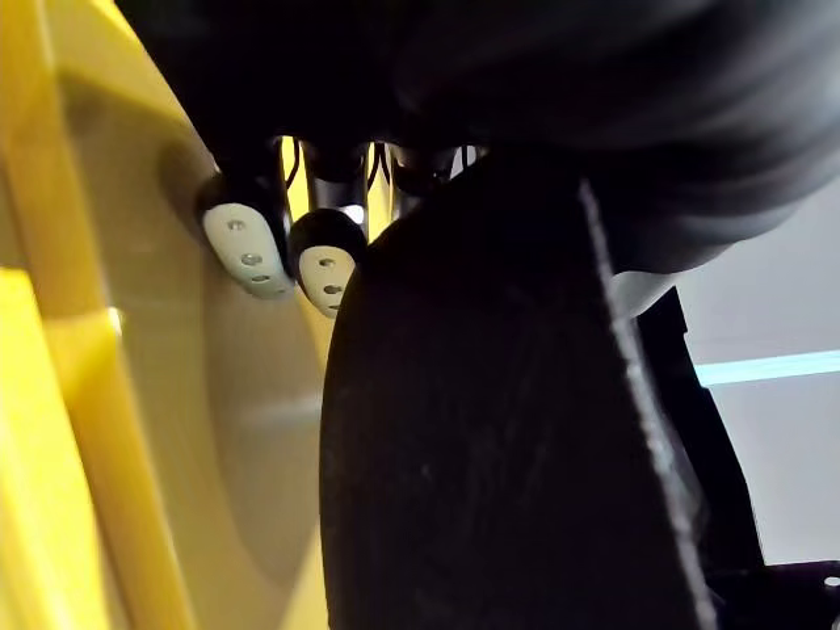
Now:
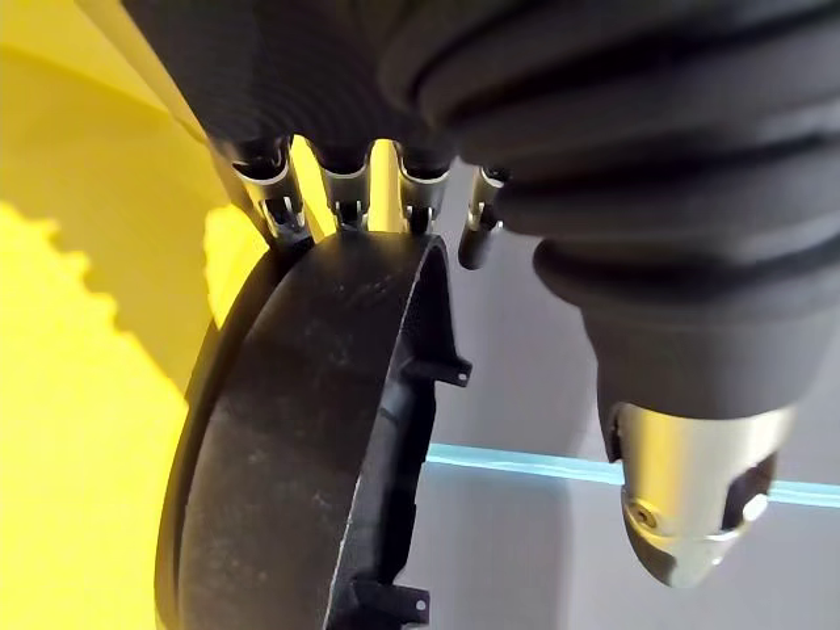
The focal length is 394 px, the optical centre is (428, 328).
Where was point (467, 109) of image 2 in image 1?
on the gripper
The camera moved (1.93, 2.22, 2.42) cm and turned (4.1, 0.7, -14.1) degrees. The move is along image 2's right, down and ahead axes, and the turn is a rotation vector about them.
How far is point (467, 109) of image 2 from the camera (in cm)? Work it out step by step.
Same point in image 1: it moves with the camera, so can't triangulate
Estimated depth ~ 5.7 cm
